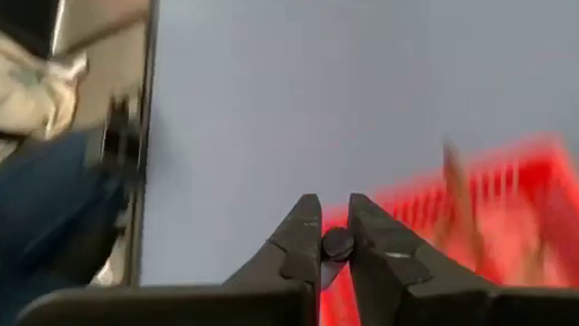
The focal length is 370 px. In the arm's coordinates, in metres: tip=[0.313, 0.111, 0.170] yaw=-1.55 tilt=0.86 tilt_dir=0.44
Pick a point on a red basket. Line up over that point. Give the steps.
Red basket: pixel (527, 176)
Spot straight below the gripper: (424, 267)
Error right in the image ~ 0.070 m
Error up in the image ~ 0.046 m
Image right, in the arm's axes = (cos(yaw), sin(yaw)) = (cos(-1.55), sin(-1.55)) = (0.021, -1.000)
Image up, in the arm's axes = (-sin(yaw), cos(yaw)) = (1.000, 0.021)
Move = error right * image right + error up * image up = 0.070 * (0.021, -1.000) + 0.046 * (1.000, 0.021) = (0.047, -0.069) m
Goal = tip + move = (0.313, 0.111) + (0.047, -0.069) = (0.360, 0.042) m
Length of the move = sqrt(0.047**2 + (-0.069)**2) = 0.083 m
Already lined up (within 0.02 m)? 0.083 >= 0.02, so no
